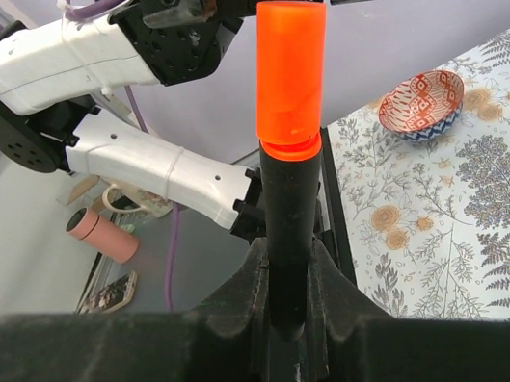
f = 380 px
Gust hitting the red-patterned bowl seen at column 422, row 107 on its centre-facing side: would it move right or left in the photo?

Right

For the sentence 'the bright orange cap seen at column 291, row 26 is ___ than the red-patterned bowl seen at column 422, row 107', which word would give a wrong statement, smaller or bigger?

Bigger

